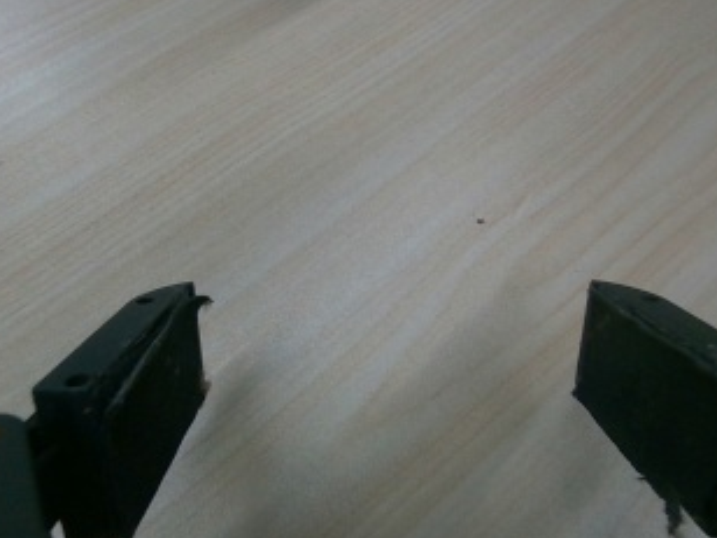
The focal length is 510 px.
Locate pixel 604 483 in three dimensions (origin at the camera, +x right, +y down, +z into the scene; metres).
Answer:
(0.054, 0.047, 0.110)

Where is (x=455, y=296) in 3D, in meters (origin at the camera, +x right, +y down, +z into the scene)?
(0.024, 0.007, 0.127)

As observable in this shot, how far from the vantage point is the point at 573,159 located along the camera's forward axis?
145mm

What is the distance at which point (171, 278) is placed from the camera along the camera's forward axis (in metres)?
0.127

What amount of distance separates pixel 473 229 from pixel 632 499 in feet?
0.235

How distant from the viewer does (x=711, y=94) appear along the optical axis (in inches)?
6.13

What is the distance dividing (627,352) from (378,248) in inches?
2.61

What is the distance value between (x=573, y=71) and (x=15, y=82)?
17.2cm

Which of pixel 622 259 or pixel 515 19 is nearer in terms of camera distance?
pixel 622 259

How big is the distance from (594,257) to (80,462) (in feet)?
0.402

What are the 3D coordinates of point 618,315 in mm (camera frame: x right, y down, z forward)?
(43, 8, 83)

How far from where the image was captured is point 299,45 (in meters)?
0.160

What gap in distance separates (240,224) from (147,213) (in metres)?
0.025

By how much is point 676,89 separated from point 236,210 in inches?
5.44

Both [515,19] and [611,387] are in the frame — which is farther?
[515,19]

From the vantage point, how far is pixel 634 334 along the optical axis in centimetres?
7.9

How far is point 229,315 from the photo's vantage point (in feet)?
0.405

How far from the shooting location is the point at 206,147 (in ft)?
0.471

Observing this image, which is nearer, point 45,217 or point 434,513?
point 434,513

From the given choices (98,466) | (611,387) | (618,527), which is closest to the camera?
(98,466)

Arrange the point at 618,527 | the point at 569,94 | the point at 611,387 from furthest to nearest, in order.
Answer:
the point at 569,94 → the point at 618,527 → the point at 611,387

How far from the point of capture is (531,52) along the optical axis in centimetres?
16.1

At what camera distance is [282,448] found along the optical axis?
11.1 cm
